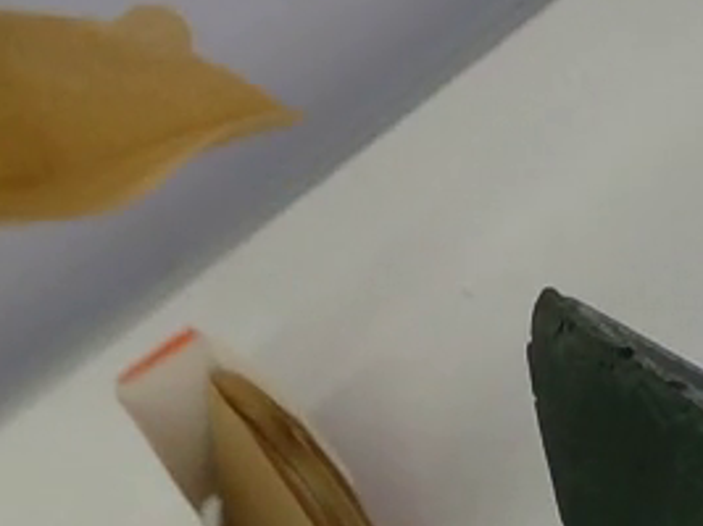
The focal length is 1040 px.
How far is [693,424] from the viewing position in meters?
0.103

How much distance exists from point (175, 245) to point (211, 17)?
0.616 feet

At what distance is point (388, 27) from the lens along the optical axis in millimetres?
770

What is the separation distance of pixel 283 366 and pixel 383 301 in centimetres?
7.4

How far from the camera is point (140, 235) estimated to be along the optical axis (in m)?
0.761

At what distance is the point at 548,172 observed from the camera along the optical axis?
662mm

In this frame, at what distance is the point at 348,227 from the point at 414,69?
0.181 m

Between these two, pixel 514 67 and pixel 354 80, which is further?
pixel 354 80

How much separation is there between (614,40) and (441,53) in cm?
15.2

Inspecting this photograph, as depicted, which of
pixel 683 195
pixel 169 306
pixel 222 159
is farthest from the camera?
pixel 222 159

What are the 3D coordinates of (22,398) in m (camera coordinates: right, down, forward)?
(-0.235, 0.097, 0.728)

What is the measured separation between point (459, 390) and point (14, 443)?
11.91 inches

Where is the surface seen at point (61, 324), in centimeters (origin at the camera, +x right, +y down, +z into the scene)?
(-21.9, 4.7, 76.9)

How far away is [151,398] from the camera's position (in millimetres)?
504

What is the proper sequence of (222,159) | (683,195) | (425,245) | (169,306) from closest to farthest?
(683,195)
(425,245)
(169,306)
(222,159)

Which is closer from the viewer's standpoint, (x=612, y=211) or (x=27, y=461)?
(x=612, y=211)

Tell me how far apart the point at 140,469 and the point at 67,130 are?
0.435 m

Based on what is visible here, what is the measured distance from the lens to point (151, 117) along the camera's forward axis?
236 millimetres

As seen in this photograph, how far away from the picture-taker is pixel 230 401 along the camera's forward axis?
0.520 metres

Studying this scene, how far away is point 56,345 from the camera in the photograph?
30.43 inches

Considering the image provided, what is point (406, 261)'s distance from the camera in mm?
661

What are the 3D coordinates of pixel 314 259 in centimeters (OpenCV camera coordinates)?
(-2.6, -0.3, 68.8)

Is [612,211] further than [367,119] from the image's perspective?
No
